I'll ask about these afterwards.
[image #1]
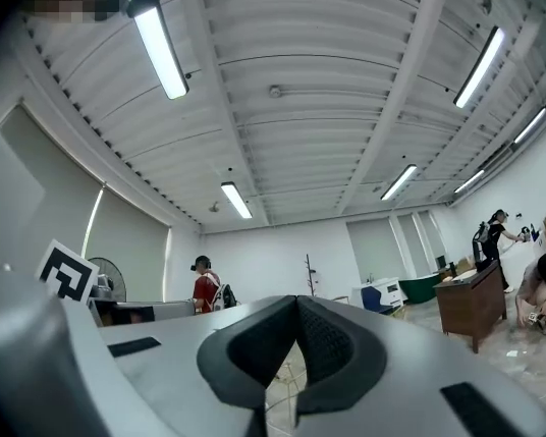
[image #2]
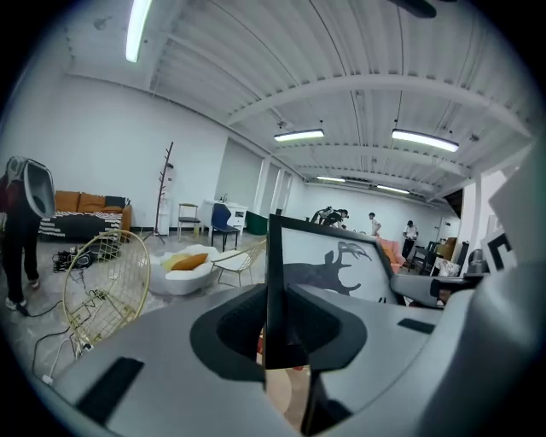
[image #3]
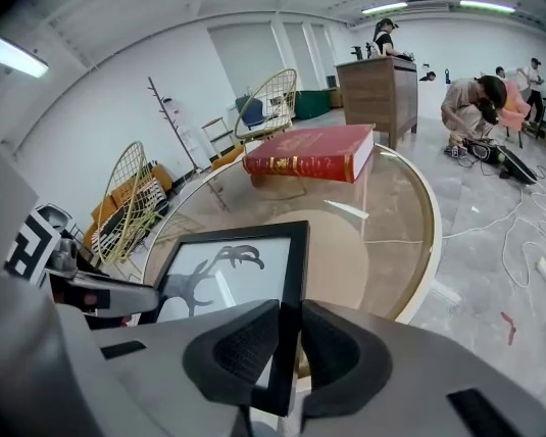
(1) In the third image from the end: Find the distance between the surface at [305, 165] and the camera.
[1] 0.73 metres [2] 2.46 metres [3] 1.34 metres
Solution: 2
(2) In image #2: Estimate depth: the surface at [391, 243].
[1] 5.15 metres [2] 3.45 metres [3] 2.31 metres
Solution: 3
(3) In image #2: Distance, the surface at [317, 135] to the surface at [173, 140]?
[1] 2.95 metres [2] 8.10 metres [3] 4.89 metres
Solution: 1
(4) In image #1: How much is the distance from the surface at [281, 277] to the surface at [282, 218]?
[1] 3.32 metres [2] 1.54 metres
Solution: 2
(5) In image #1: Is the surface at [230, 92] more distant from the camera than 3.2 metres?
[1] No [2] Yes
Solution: 1
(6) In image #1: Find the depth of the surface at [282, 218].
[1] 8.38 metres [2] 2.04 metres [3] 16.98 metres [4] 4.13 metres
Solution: 4
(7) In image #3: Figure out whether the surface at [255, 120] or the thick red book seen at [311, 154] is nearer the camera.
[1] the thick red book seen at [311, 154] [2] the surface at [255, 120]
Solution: 1
